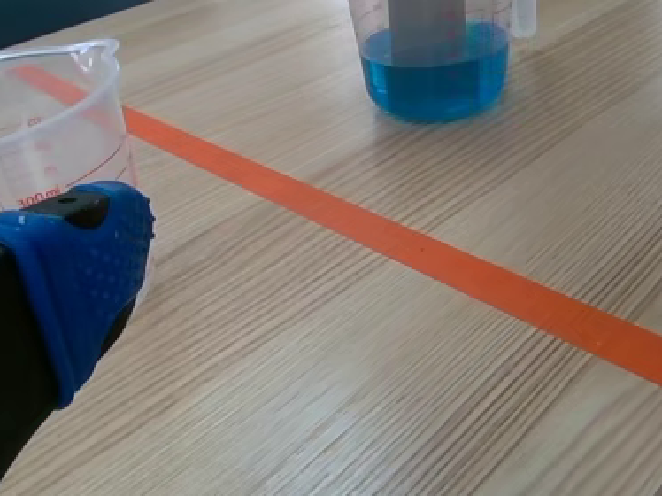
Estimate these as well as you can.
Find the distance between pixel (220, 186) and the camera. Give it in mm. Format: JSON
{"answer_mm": 332}

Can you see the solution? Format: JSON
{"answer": true}

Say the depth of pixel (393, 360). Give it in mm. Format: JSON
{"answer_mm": 217}

